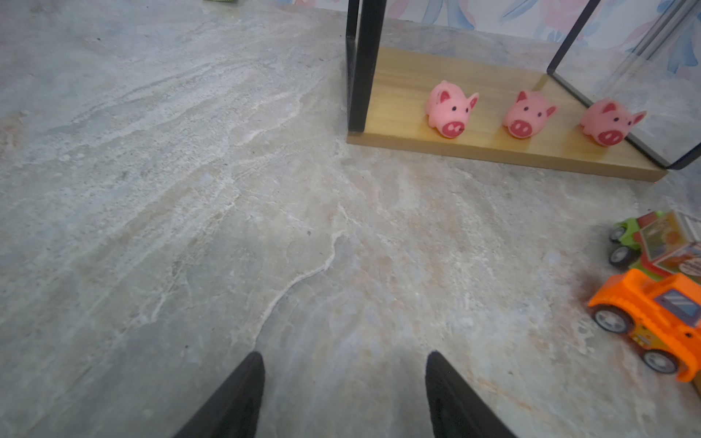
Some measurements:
Between the bottom board at (398, 75) and the surface at (603, 419), the object deeper in the scene is the bottom board at (398, 75).
The depth of the surface at (400, 273) is 13.6 centimetres.
The surface at (112, 405) sits 8.9 centimetres from the camera.
From the viewpoint of this photo, the surface at (248, 348) is 10.5 centimetres away.
The segment joining the surface at (400, 273) and the bottom board at (398, 75) has a length of 22.4 centimetres.
Between the surface at (422, 138) and the surface at (468, 14), the one lying at greater depth is the surface at (468, 14).
The distance from the surface at (603, 419) to the surface at (112, 405) is 19.7 centimetres.
The direct distance between the surface at (205, 162) and the surface at (422, 138) works out to 16.5 centimetres.
